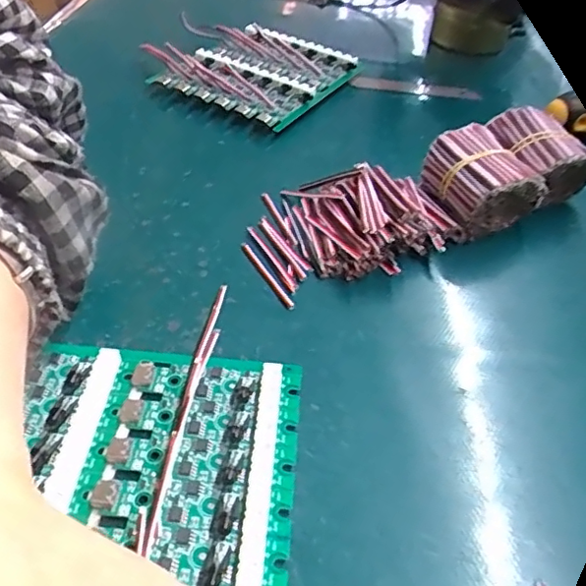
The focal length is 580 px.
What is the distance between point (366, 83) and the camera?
418 mm

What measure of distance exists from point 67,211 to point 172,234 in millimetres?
83

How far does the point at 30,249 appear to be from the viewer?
0.610 ft

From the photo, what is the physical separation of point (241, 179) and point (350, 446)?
0.18m

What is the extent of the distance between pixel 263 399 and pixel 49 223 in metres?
0.10

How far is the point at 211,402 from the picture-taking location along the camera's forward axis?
0.21 metres

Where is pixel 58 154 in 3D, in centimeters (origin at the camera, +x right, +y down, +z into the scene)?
(-8.4, -5.0, 20.9)

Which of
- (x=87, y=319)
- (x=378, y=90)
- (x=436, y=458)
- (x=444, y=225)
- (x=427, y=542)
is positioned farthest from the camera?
(x=378, y=90)

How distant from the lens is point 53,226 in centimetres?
20.1

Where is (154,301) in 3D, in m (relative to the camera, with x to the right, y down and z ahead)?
(-0.061, 0.004, 0.255)

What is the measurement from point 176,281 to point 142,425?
0.253ft

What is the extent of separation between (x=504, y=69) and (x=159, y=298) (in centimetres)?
37.5

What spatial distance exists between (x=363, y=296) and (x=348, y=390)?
58mm

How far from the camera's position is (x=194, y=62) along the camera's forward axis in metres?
0.40

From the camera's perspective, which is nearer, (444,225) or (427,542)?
(427,542)

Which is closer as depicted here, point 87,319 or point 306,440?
point 306,440

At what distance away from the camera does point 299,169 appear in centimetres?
34.1

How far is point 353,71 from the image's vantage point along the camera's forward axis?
0.41m

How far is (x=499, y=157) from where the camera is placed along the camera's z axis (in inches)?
11.14

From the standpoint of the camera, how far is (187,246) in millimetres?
278

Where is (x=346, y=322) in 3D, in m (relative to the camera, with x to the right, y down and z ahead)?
(0.023, 0.013, 0.252)

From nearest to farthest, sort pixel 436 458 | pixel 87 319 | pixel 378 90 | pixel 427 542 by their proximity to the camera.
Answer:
pixel 427 542, pixel 436 458, pixel 87 319, pixel 378 90

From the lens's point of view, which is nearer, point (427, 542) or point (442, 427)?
point (427, 542)
